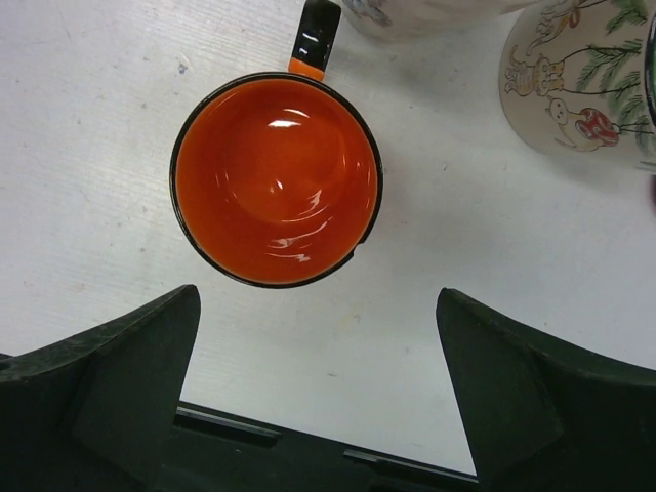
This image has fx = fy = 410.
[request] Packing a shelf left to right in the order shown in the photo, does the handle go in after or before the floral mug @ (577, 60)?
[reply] before
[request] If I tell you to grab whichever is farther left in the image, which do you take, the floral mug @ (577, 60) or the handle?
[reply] the handle
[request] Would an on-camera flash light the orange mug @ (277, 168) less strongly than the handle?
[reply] yes
